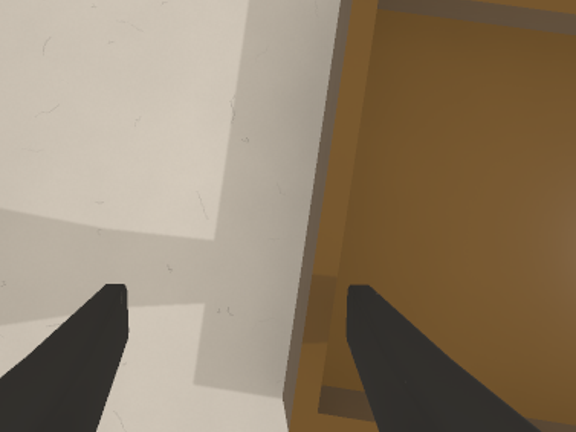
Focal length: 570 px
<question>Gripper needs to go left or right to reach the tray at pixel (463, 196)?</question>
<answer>right</answer>
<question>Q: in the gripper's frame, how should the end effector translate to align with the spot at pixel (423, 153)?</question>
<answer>right by 5.4 cm and up by 3.7 cm</answer>
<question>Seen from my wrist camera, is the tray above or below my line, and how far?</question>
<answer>up by 2.5 cm</answer>
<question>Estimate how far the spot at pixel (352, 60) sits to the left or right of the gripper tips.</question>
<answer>right by 2.9 cm</answer>
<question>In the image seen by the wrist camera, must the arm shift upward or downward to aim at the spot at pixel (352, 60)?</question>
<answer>up</answer>
